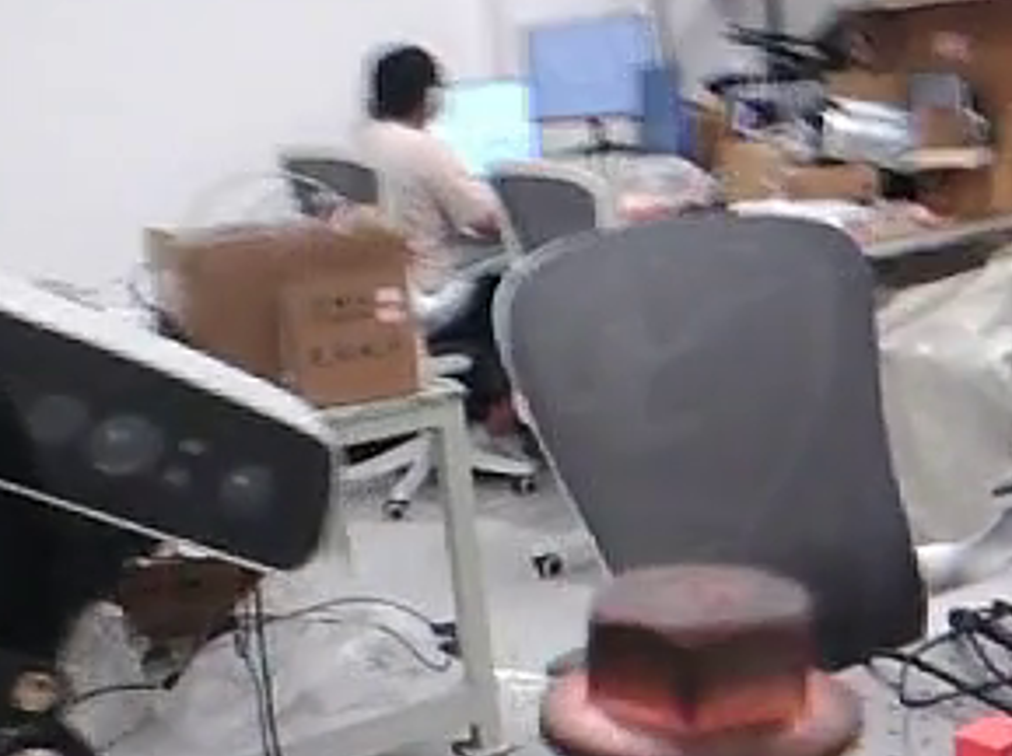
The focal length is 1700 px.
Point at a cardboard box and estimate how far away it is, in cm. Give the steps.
Location: (299, 302)
Endpoints: (184, 327), (407, 304)
Apparent size = sqrt((407 - 184)**2 + (327 - 304)**2) = 224 px
True size ~ 37.4 cm
Depth = focal length * true size / apparent size = 1700 * 37.4 / 224 = 283.8 cm
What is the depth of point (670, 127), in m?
5.076
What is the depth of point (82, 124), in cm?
451.6
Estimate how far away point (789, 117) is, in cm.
488.6
